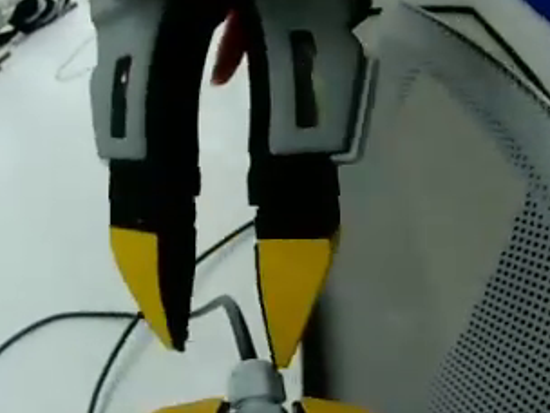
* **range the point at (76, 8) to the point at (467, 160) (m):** 1.511
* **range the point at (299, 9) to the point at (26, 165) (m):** 0.646
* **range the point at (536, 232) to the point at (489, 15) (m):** 2.380
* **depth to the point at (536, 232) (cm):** 13.3
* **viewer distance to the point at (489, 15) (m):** 1.834
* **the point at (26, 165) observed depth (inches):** 22.2
